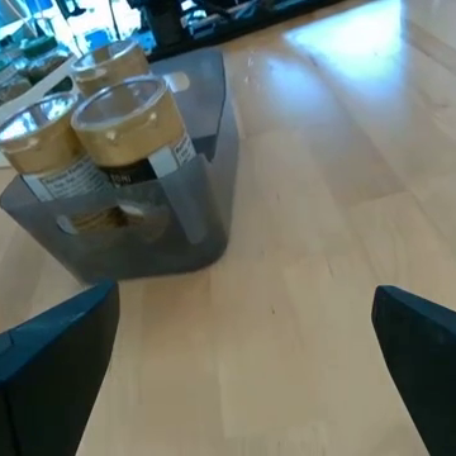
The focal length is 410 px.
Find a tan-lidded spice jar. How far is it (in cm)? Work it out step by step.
Position in the image: (114, 62)
Edges: (73, 79), (143, 52)
Apparent span = sqrt((143 - 73)**2 + (79 - 52)**2) = 75 px
Actual span ~ 5.6 cm
Depth = focal length * actual span / apparent span = 410 * 5.6 / 75 = 30.6 cm
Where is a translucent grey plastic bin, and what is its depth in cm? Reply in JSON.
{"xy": [128, 252], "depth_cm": 26.8}
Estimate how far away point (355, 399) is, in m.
0.183
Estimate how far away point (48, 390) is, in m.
0.069
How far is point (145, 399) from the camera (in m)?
0.216
